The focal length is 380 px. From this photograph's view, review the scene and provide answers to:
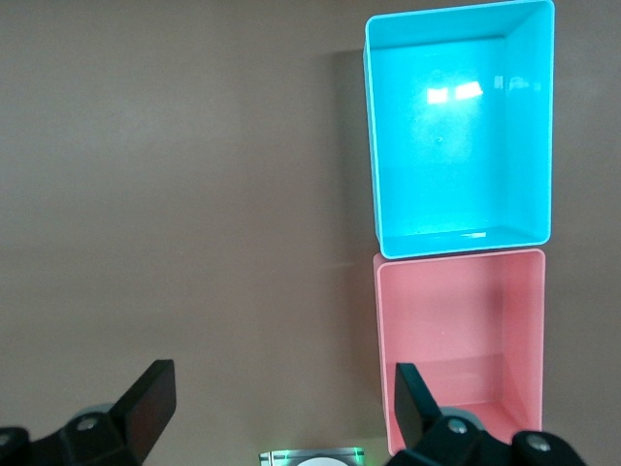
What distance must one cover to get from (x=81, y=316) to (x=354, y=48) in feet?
2.109

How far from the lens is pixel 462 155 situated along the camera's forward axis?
1.981ft

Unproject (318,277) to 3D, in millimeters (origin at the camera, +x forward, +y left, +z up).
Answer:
(639, -10, -72)

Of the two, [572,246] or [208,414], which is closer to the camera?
[572,246]

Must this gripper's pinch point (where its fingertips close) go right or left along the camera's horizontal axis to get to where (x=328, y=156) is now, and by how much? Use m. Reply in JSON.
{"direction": "right", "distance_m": 0.036}

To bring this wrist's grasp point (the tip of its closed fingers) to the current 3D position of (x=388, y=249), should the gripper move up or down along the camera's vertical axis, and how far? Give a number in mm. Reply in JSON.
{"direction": "up", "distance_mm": 38}

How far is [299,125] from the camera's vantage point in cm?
59.4

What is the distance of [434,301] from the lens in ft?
2.123

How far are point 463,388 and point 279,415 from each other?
338 mm

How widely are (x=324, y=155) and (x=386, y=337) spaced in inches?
13.06

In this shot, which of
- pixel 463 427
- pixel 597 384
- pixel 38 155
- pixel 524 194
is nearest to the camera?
pixel 463 427

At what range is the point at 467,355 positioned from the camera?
666mm

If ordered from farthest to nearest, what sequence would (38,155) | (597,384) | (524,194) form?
(597,384) → (38,155) → (524,194)

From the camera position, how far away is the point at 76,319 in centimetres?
65.6

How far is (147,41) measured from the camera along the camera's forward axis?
572 millimetres

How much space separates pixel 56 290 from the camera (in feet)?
2.120

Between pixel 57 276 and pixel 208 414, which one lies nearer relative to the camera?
pixel 57 276

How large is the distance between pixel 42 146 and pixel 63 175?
55 millimetres

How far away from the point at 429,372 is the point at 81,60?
775 mm

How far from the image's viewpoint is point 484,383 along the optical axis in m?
0.676

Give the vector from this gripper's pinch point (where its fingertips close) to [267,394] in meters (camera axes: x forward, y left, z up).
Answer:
(0.516, 0.072, -0.231)

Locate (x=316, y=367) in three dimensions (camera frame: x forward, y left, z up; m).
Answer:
(0.670, -0.007, -0.237)

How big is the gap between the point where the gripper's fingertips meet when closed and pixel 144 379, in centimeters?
5.9

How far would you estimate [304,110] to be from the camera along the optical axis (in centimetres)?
58.9

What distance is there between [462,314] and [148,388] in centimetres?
61.8

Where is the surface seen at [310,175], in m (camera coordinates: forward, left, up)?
(0.608, 0.005, 0.096)
